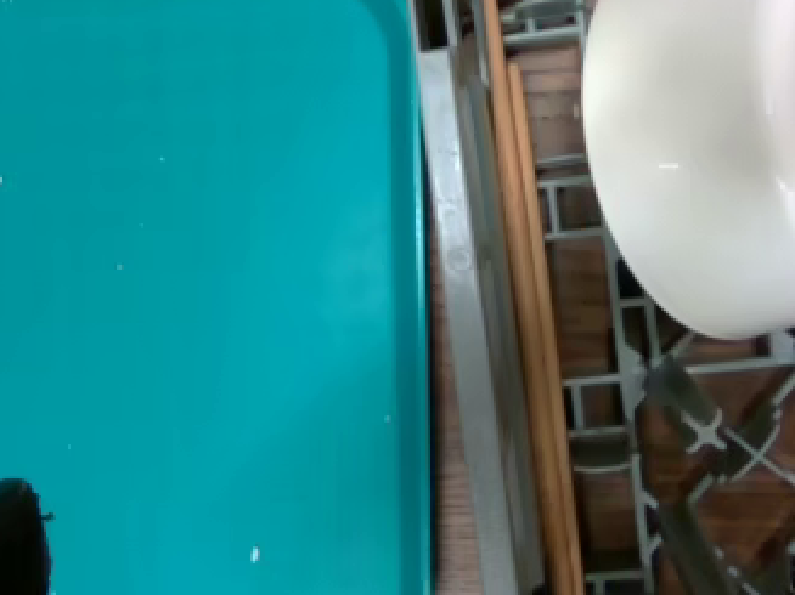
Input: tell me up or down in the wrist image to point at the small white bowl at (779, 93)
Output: up
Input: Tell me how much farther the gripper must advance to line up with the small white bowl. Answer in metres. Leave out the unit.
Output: 0.093
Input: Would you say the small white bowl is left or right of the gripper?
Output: right
